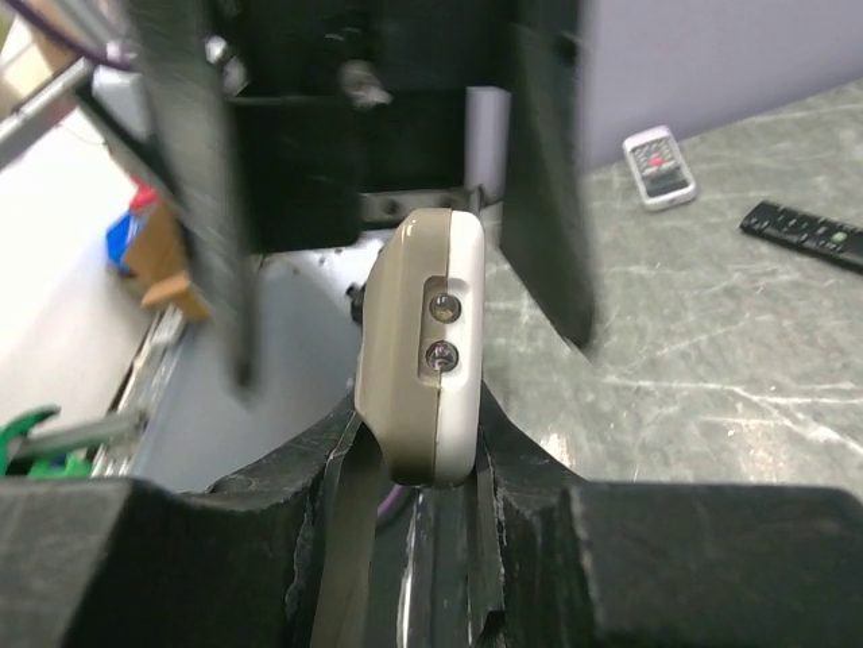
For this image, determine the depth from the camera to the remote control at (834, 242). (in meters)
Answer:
0.451 m.
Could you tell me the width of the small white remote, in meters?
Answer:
0.052 m.
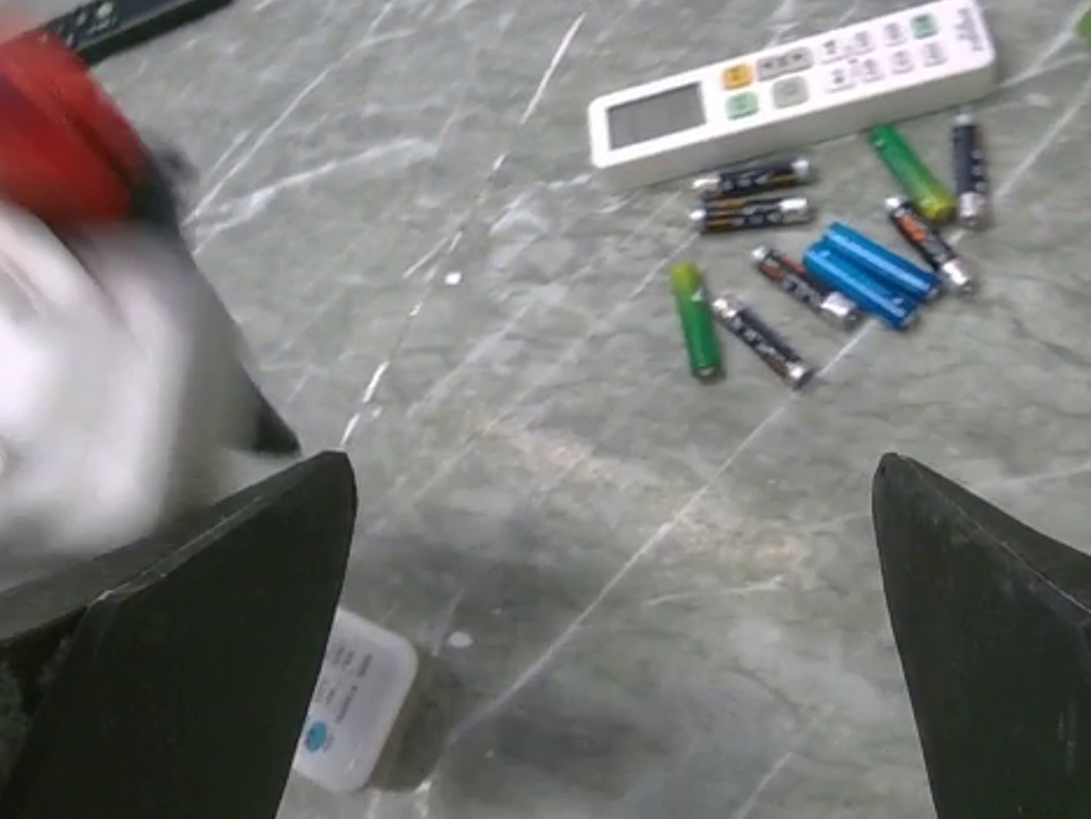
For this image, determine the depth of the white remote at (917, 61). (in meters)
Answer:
0.325 m.
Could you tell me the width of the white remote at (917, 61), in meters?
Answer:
0.041 m.
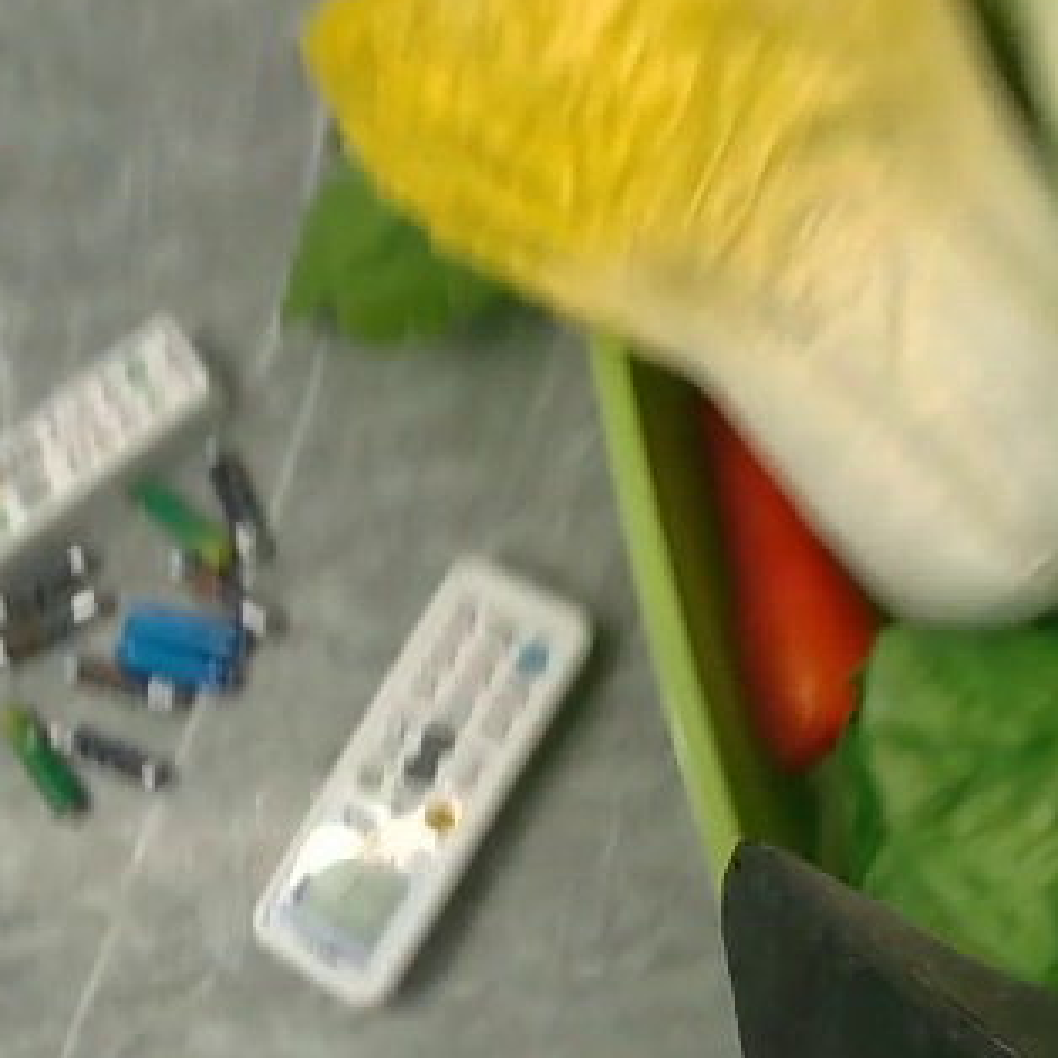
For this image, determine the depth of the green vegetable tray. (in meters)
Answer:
0.313 m.
